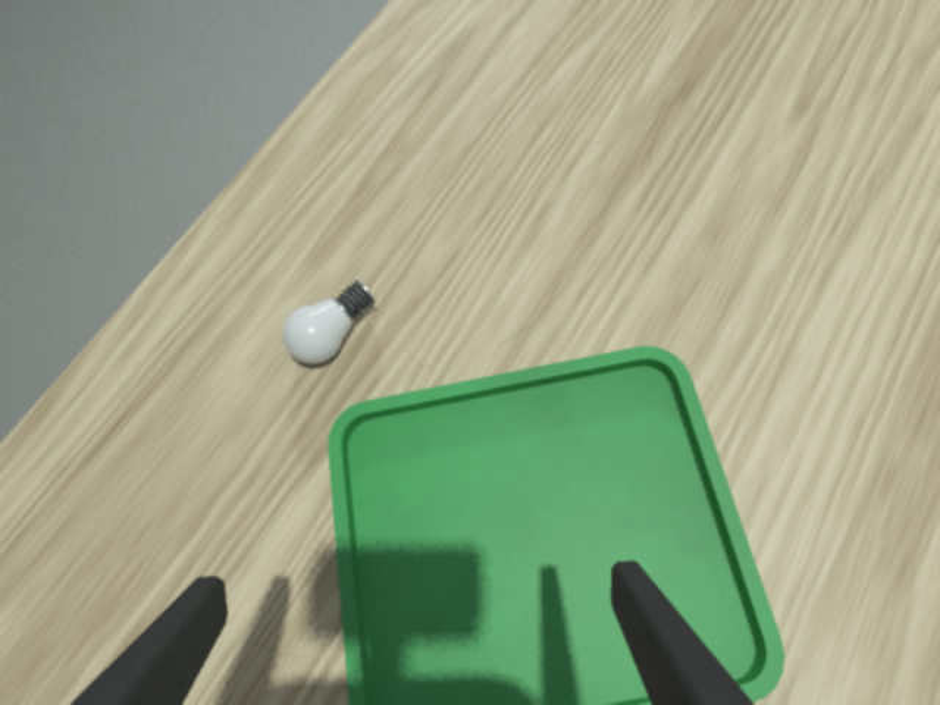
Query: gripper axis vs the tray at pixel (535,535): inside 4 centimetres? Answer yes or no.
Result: no
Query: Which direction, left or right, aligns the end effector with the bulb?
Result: left
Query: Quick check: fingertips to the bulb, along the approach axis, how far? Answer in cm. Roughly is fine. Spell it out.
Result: fifteen centimetres
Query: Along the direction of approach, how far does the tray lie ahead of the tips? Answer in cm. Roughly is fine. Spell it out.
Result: ten centimetres
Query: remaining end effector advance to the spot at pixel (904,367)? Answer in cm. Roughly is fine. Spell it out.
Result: thirteen centimetres
